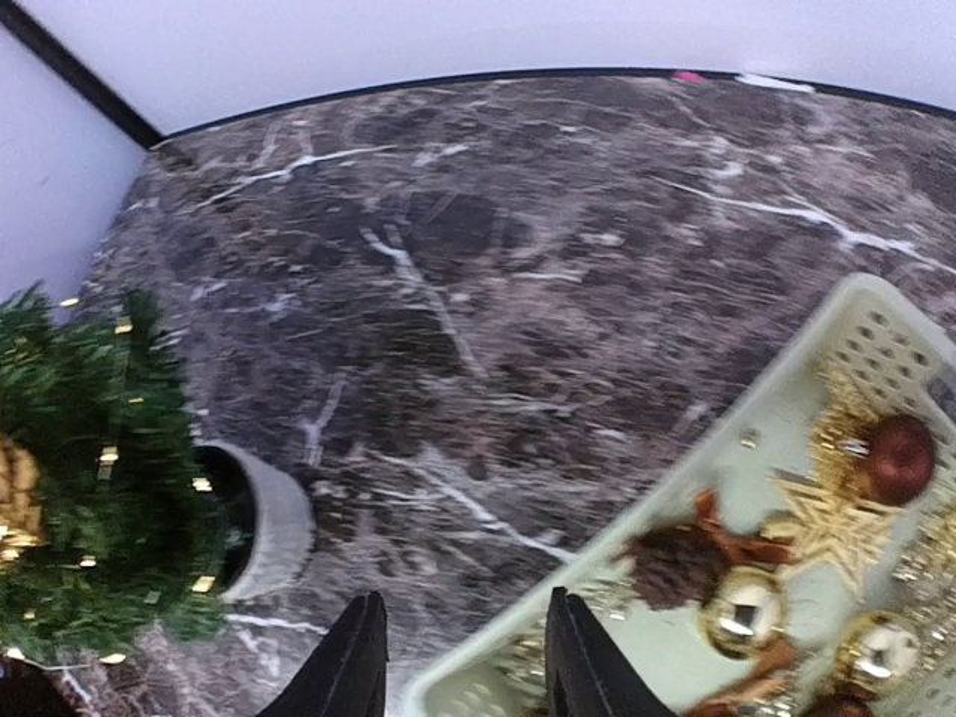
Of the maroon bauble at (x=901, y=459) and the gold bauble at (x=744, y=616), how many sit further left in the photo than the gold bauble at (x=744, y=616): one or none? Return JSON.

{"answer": "none"}

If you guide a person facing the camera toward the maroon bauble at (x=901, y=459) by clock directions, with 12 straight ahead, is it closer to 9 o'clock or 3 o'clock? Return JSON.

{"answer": "9 o'clock"}

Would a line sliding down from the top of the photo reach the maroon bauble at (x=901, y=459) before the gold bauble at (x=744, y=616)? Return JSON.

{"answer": "yes"}

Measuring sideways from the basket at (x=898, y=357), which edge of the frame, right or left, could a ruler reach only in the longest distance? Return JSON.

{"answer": "left"}

